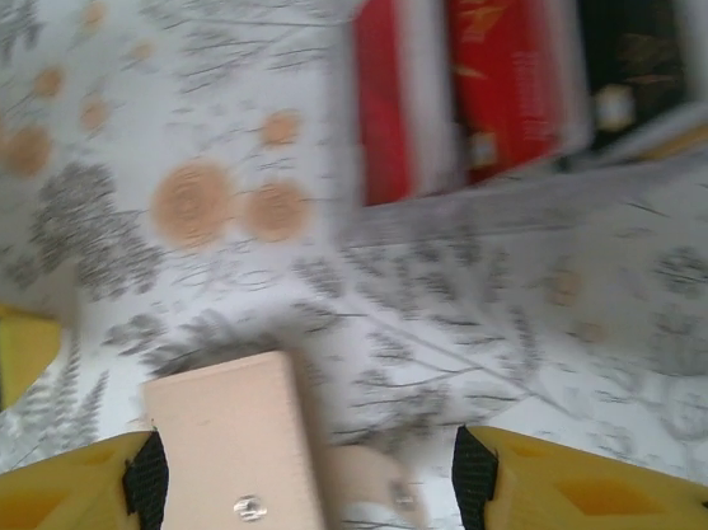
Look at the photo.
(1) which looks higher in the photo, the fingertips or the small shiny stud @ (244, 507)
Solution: The fingertips.
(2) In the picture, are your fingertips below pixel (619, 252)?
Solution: Yes.
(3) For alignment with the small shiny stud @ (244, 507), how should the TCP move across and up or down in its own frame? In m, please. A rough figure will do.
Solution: 0.02 m to the left, 0.09 m down.
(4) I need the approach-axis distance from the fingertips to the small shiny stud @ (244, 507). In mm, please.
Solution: 59 mm.
